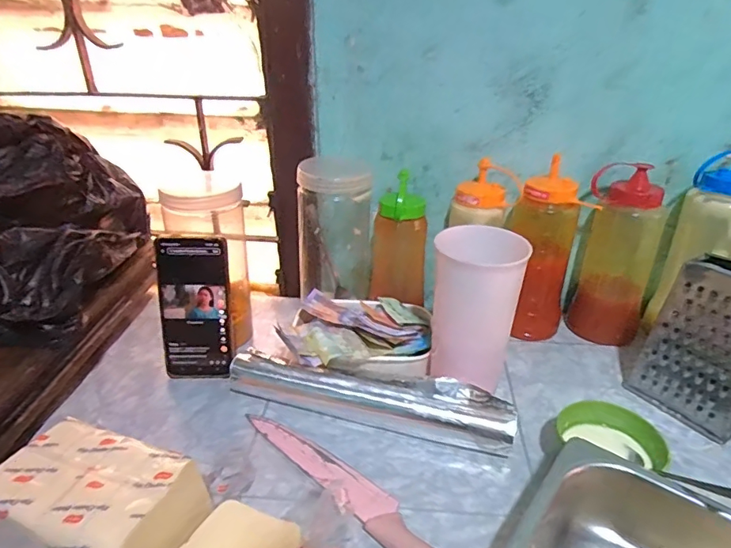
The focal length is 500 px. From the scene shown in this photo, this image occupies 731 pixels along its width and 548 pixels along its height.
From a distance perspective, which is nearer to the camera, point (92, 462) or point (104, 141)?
point (92, 462)

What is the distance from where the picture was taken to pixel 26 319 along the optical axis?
498mm

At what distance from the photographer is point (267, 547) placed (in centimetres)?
35.8

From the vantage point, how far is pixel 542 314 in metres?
0.653

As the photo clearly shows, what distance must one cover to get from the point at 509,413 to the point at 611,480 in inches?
4.10

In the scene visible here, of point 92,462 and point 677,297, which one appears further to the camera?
point 677,297

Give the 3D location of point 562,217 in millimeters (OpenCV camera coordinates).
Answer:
(242, -70, 612)

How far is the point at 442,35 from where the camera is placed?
0.567m

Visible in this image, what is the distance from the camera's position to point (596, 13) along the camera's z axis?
0.532 metres

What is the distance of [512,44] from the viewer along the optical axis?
1.845ft

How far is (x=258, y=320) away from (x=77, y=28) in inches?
16.62

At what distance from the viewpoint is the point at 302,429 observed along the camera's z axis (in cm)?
51.7

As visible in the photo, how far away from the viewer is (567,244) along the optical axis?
62.2 centimetres

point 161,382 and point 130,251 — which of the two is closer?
point 161,382

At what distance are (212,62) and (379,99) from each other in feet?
0.811

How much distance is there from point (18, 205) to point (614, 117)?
70.5 centimetres

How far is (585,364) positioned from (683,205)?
8.98 inches

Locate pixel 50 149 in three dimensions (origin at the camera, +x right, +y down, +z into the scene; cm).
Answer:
(-36.9, -14.5, 57.5)

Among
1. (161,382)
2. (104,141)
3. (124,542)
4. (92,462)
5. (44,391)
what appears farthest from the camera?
(104,141)

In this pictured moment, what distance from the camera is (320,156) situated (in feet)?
2.075

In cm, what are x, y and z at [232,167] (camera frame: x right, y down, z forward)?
(-18.8, -15.2, 70.2)

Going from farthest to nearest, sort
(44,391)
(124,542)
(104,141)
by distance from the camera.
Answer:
(104,141) → (44,391) → (124,542)

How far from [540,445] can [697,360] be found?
0.608ft
